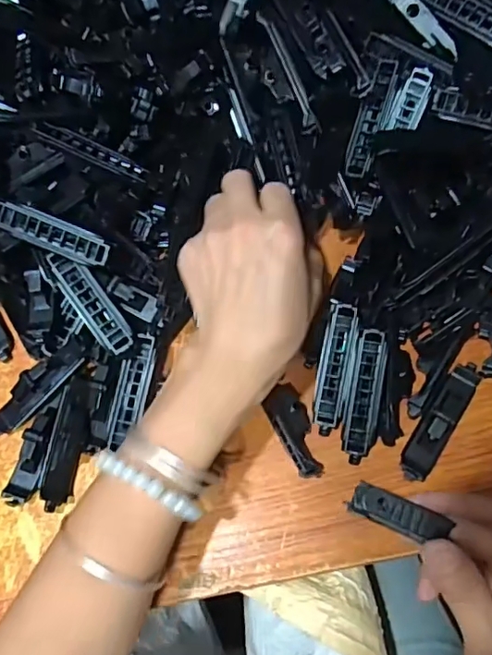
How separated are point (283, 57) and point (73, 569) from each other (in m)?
0.309

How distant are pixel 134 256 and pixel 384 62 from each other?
7.90 inches

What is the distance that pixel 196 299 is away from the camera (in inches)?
11.77

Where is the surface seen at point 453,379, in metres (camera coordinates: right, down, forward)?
(0.128, 0.032, 0.337)

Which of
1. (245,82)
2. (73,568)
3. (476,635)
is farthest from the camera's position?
(245,82)

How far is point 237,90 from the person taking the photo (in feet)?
1.188

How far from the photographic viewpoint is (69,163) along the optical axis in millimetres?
350

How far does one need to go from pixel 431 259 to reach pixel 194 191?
0.147m

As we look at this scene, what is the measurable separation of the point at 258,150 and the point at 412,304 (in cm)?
14.4

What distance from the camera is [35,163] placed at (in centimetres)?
35.8

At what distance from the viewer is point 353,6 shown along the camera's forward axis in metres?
0.345

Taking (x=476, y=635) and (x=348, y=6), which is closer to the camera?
(x=476, y=635)

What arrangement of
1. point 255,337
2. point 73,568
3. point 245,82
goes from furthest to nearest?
point 245,82, point 255,337, point 73,568

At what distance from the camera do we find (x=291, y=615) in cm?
36.5

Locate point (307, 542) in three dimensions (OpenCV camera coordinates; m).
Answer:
(0.036, 0.125, 0.318)

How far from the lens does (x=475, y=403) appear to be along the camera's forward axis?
336 millimetres

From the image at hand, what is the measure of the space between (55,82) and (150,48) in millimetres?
63

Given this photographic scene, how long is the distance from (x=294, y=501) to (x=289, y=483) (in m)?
0.010

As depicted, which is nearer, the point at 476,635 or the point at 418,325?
the point at 476,635

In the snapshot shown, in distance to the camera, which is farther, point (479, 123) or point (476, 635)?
point (479, 123)

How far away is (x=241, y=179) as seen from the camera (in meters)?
0.318

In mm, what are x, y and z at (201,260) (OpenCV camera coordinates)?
(-24, -36, 297)

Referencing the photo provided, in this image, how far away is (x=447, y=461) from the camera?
0.325m
